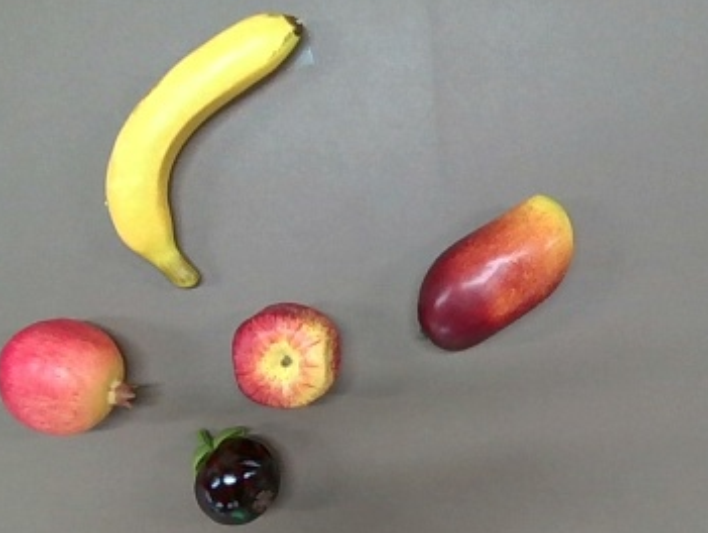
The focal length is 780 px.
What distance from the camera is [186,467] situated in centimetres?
56.6

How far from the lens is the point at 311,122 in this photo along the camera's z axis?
1.781 ft

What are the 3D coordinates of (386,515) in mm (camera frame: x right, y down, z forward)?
(24, 185, 563)

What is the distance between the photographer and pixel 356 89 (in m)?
0.54

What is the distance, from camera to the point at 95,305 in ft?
1.83

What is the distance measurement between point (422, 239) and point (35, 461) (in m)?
0.32

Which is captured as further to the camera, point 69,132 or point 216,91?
point 69,132

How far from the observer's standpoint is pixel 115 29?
1.780 ft

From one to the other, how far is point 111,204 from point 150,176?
0.109 feet

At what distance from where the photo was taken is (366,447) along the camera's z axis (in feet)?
1.84

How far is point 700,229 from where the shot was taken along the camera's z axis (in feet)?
1.76

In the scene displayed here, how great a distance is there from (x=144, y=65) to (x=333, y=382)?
0.24 meters

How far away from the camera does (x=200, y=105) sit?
1.672ft

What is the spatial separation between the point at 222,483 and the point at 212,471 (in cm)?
1.1

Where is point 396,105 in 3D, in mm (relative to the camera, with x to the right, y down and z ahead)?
(29, -106, 540)

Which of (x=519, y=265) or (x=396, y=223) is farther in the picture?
(x=396, y=223)

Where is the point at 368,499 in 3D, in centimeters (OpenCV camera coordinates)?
(1.0, 17.2, 56.3)

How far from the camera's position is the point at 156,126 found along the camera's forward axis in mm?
507

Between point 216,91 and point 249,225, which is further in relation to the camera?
point 249,225

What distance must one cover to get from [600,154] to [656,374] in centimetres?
16.1

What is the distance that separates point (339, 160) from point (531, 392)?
0.21 metres
